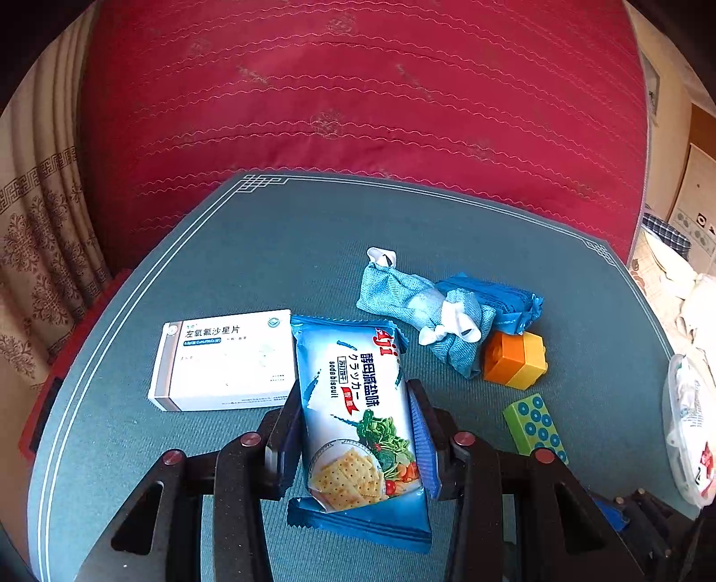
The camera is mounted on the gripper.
(1) How far does the spot at column 496, row 322 sit from the spot at column 348, row 355? I need it in inches.
Solution: Approx. 4 in.
(2) How far is the spot at column 404, row 90 away from the spot at column 391, row 471? I need it in inches.
Solution: Approx. 23 in.
(3) is the spot at column 391, row 471 nearer to camera compared to the spot at column 404, row 90
Solution: Yes.
(4) Out of the spot at column 568, row 405 and the spot at column 348, row 355, which is closer in?
Solution: The spot at column 348, row 355.
(5) Which sits in front relative to the camera, the spot at column 345, row 375 or the spot at column 496, row 322?
Solution: The spot at column 345, row 375.
(6) Measure the spot at column 248, row 395 to the spot at column 568, row 405, straight line. I need it in inches.
Solution: Approx. 9 in.
(7) Quick one: depth of the spot at column 248, row 395? I need it in inches.
Solution: Approx. 6 in.
